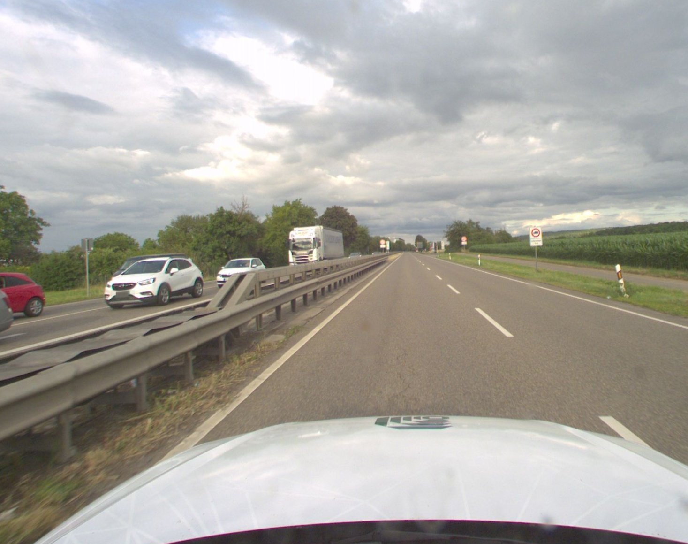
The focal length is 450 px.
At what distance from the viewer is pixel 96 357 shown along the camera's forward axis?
12.9ft

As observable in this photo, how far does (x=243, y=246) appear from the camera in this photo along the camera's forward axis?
49224 millimetres

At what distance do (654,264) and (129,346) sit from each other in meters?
29.4

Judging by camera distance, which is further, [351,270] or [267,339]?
[351,270]

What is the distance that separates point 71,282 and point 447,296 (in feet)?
193

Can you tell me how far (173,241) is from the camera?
3216 inches

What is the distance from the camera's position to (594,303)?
11559 millimetres

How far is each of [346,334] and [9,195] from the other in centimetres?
7021

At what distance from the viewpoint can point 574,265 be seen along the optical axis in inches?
1382

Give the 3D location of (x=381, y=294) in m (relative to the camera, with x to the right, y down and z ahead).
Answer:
(1.42, 0.74, 15.73)

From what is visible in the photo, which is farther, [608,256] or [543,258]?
[543,258]

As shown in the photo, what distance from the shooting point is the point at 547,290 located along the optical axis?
15250 millimetres

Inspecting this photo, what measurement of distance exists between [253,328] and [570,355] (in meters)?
5.90

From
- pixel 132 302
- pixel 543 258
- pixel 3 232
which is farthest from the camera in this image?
pixel 3 232

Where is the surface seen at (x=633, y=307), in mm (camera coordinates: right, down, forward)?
(7256, 893, 10505)

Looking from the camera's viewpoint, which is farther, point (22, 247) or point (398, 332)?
point (22, 247)

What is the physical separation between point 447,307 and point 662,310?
5.10 metres

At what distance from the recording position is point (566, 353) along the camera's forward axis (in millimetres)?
6217

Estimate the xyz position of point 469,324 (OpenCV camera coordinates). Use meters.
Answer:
(2.56, 1.03, 8.90)

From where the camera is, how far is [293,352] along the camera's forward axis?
6.91 m

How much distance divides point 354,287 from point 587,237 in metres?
34.6

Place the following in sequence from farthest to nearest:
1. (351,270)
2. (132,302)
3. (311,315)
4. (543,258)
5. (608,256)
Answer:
(543,258)
(608,256)
(351,270)
(132,302)
(311,315)

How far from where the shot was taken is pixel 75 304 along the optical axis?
20241 mm
